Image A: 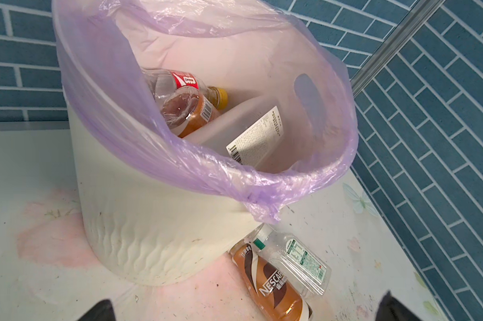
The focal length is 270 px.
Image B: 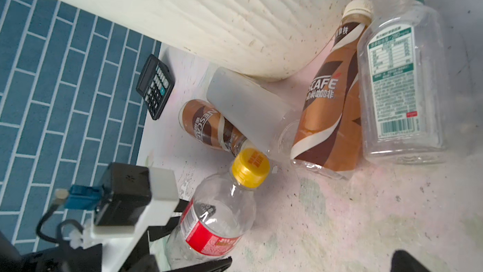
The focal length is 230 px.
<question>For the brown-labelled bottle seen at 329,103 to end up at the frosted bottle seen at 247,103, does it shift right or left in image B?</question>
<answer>left</answer>
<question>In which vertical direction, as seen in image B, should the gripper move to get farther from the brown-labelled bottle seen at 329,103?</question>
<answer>down</answer>
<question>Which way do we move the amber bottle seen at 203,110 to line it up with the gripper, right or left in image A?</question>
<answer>right</answer>
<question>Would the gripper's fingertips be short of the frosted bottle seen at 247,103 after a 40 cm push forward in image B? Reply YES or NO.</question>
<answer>NO</answer>
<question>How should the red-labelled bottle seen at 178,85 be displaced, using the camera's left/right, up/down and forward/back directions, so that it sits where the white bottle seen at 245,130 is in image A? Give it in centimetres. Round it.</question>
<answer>right by 8 cm, down by 6 cm, back by 9 cm</answer>
